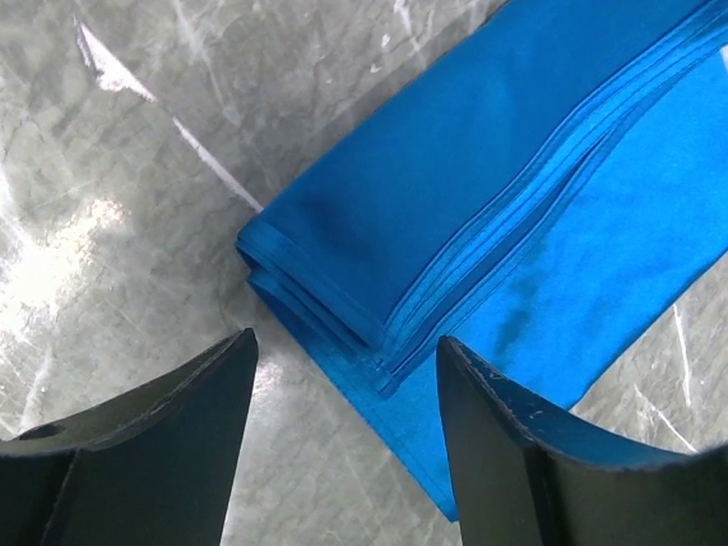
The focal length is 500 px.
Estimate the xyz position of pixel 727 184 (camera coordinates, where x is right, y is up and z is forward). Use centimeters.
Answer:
(19.0, 4.6, 25.9)

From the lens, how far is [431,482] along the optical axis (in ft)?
0.686

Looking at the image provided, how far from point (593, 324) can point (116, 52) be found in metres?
0.226

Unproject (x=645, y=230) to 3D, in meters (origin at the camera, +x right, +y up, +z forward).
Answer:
(0.140, 0.021, 0.246)

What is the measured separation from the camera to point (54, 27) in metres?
0.152

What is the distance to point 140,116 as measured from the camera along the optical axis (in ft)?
0.537

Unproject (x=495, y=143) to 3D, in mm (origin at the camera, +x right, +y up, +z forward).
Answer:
(53, 52, 201)

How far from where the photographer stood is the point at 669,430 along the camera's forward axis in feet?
0.923

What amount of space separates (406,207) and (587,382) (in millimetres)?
132

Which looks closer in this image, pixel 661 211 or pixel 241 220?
pixel 241 220

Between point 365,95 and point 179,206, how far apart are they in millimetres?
80

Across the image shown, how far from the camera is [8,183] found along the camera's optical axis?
153 mm

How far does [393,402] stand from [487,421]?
0.121 metres

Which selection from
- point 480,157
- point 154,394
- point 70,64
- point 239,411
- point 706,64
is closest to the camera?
point 154,394

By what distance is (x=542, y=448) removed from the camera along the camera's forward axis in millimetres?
68

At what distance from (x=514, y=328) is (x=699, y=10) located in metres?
0.161

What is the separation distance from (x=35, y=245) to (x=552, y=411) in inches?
6.25

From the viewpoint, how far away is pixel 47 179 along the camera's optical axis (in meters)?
0.157

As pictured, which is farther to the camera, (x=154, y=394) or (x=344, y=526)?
(x=344, y=526)

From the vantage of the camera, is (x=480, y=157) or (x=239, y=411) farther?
(x=480, y=157)

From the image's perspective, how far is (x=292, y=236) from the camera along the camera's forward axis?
0.550 feet

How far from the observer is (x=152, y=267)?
0.171 meters

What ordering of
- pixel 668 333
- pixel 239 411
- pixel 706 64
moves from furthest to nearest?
pixel 668 333, pixel 706 64, pixel 239 411
